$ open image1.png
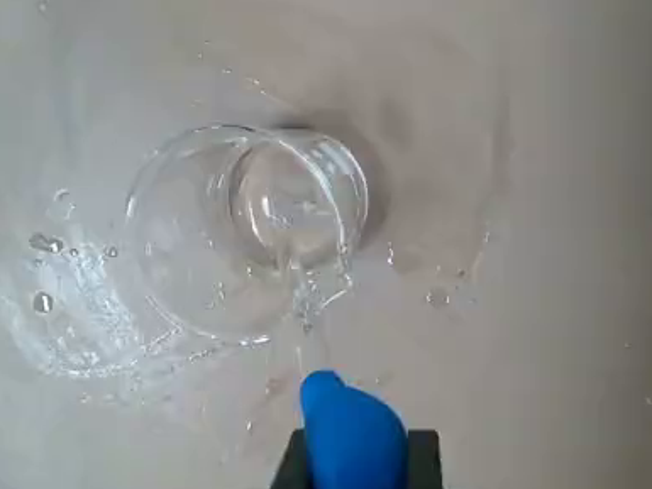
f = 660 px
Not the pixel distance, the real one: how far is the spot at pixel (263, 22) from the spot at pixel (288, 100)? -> 0.05 m
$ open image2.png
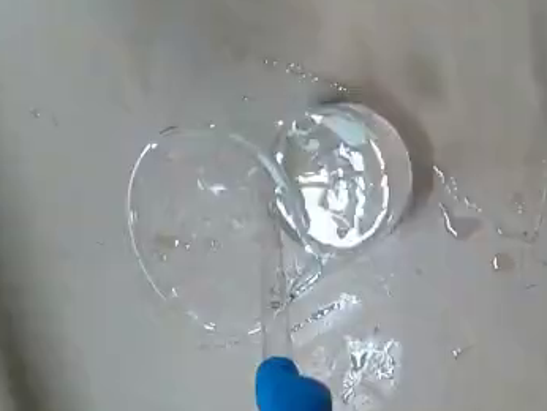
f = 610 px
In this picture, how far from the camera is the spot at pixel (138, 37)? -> 0.42 m
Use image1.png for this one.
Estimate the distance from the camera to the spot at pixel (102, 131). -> 0.40 m
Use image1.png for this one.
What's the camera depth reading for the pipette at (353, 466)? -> 0.13 m
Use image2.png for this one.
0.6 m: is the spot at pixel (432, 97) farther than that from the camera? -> No
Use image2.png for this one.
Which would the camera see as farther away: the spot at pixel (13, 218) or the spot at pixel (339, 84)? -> The spot at pixel (13, 218)
